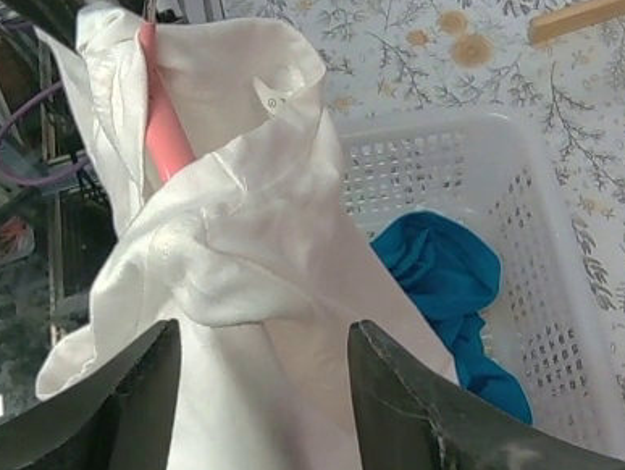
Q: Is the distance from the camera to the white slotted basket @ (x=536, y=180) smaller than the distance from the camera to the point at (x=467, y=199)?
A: yes
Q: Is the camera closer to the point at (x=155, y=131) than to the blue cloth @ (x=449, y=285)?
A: yes
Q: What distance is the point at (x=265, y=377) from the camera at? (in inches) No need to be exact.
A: 7 in
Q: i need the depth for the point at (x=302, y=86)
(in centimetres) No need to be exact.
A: 22 cm
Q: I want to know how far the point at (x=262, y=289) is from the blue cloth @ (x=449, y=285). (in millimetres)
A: 365 mm
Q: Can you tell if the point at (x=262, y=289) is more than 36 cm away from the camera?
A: no
